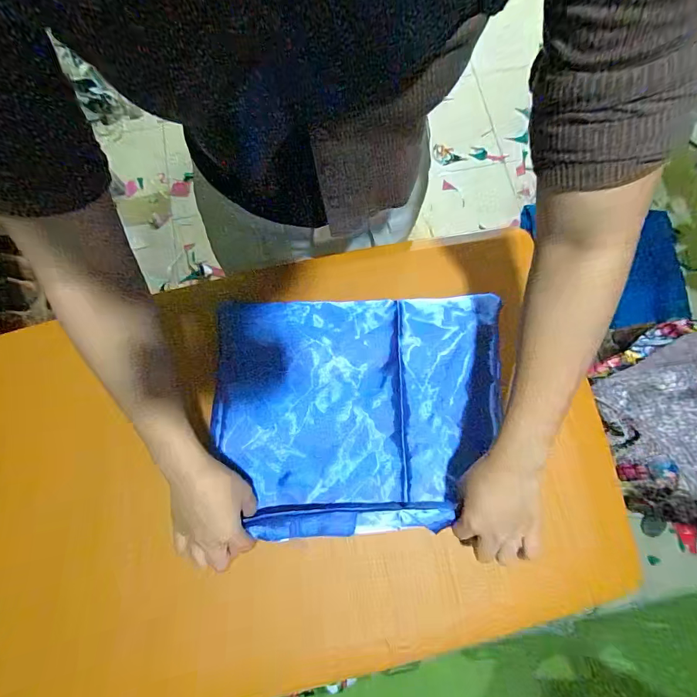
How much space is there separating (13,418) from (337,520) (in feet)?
1.757

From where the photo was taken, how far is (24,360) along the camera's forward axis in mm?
625

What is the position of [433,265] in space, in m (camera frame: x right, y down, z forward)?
(0.114, -0.112, 0.512)

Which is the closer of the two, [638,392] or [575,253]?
[575,253]

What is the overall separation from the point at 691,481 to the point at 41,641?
1.011 metres

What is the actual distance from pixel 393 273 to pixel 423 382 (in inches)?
6.25

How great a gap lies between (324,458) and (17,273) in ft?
2.665

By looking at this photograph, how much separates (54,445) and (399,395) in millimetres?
594

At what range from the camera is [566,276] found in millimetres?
289

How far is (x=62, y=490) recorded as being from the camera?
62.6 centimetres

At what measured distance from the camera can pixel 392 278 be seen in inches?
20.49

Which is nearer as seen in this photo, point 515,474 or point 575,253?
point 575,253

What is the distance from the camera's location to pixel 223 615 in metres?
0.798

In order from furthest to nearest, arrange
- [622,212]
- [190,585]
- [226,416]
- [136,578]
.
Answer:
1. [190,585]
2. [136,578]
3. [226,416]
4. [622,212]

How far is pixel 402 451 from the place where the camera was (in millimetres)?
449

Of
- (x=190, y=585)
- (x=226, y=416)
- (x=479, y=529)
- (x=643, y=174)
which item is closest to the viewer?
(x=643, y=174)

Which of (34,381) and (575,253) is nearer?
(575,253)

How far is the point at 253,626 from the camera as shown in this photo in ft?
2.647

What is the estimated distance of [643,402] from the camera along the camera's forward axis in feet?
1.981

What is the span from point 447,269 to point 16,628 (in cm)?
76.7

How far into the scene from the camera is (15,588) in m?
0.533

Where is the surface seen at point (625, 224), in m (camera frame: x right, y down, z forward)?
(0.186, -0.083, 0.254)

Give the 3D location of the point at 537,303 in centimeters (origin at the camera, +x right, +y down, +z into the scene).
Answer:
(15.5, -3.7, 31.1)
